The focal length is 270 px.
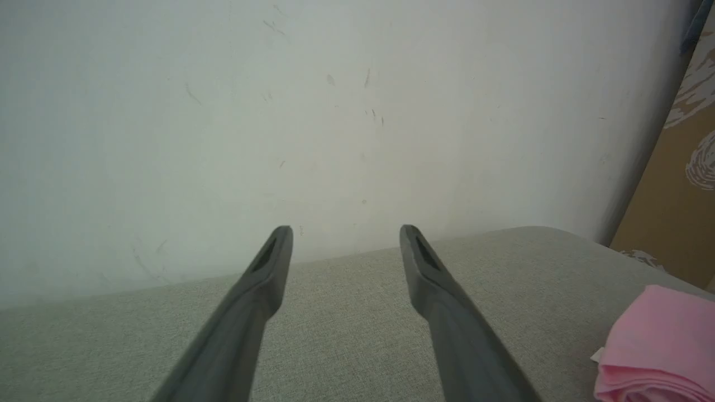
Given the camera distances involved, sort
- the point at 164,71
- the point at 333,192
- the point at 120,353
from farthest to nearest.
1. the point at 333,192
2. the point at 164,71
3. the point at 120,353

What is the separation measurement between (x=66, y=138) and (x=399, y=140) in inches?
19.30

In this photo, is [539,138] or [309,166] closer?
[309,166]

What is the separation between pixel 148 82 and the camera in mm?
353

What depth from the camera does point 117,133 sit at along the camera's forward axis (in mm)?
360

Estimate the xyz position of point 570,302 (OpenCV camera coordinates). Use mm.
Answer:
(259, 130, 320)

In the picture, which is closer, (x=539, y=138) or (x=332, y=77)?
(x=332, y=77)

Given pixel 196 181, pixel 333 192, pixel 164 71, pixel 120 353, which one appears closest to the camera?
pixel 120 353

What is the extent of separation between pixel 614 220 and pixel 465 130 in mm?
800

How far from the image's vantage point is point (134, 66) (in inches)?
13.46

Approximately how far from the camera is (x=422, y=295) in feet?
0.257

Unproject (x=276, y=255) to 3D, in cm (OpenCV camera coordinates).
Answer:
(-2.5, 1.9, 8.8)

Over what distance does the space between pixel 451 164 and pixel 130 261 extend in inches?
23.64

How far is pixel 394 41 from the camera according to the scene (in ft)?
1.455

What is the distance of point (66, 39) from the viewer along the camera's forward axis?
30.8 centimetres

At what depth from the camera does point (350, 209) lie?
529 millimetres

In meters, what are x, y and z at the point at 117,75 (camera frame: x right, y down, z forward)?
(-0.303, -0.153, 0.338)

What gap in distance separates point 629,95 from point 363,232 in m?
0.831

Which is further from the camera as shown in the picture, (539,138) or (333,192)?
(539,138)

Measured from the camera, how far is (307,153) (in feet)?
1.512

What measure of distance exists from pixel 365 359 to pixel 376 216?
0.334 meters

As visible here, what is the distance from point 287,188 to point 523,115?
527mm

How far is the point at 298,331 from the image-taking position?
269 millimetres
